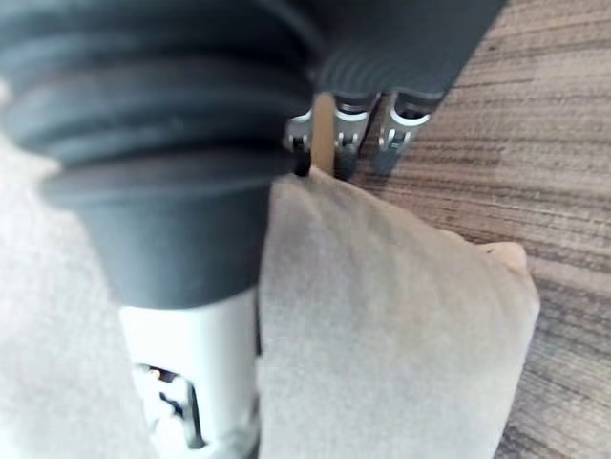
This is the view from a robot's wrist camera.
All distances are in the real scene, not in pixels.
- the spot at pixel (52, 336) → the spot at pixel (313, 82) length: 9.6 centimeters
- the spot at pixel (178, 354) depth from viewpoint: 6.5 centimeters
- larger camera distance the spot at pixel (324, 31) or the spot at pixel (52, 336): the spot at pixel (52, 336)
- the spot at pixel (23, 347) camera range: 7.5 centimeters
